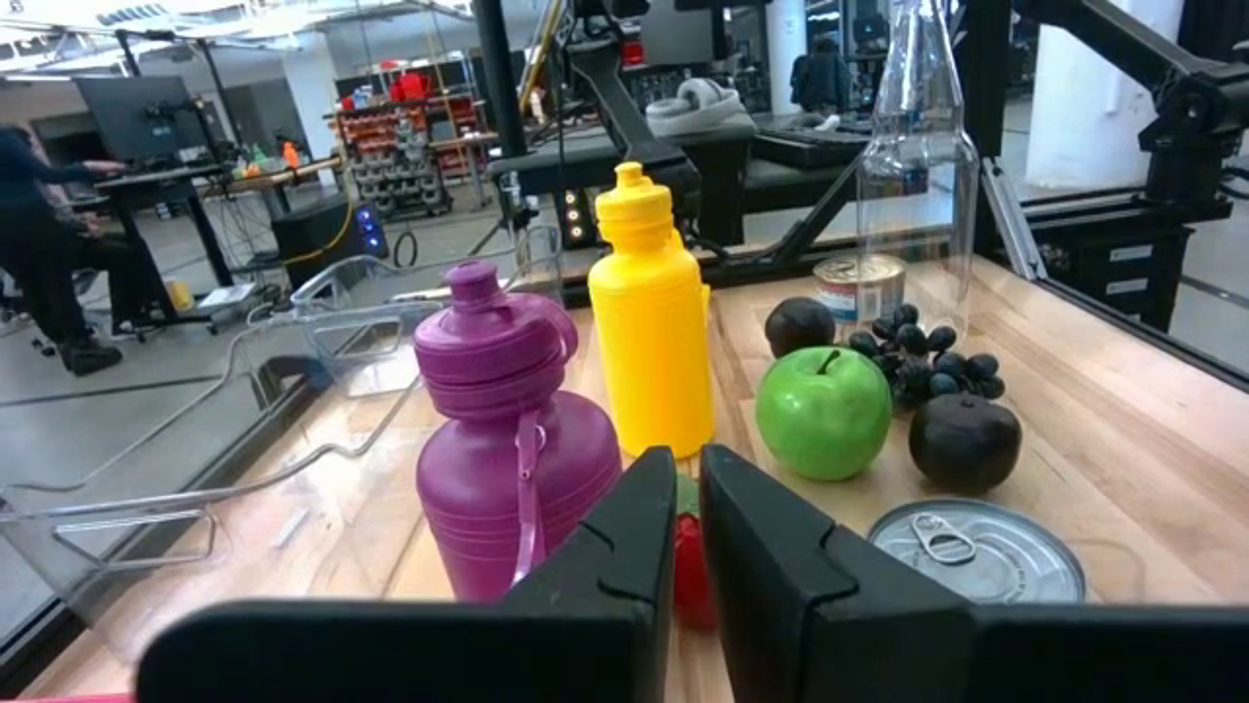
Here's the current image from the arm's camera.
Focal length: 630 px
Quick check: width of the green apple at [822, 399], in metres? For the green apple at [822, 399], the width is 0.077 m.
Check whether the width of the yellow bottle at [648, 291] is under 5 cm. No
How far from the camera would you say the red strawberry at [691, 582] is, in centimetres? Looking through the camera, the red strawberry at [691, 582] is about 28.5 cm away.
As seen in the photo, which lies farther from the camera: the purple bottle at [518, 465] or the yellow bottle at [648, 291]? When the purple bottle at [518, 465] and the yellow bottle at [648, 291] are compared by camera distance, the farther is the yellow bottle.
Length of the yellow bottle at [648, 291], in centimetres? The actual length of the yellow bottle at [648, 291] is close to 19.6 cm.
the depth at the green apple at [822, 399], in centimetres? In this image, the depth of the green apple at [822, 399] is roughly 36.0 cm.
